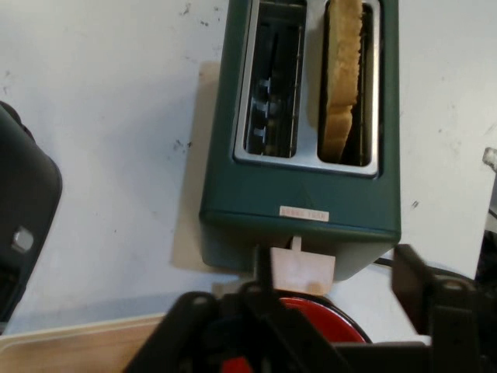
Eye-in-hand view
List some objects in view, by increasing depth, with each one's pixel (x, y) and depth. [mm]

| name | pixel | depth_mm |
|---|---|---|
| bread slice | [345, 15] | 277 |
| green toaster | [268, 183] | 293 |
| wooden tray | [104, 346] | 398 |

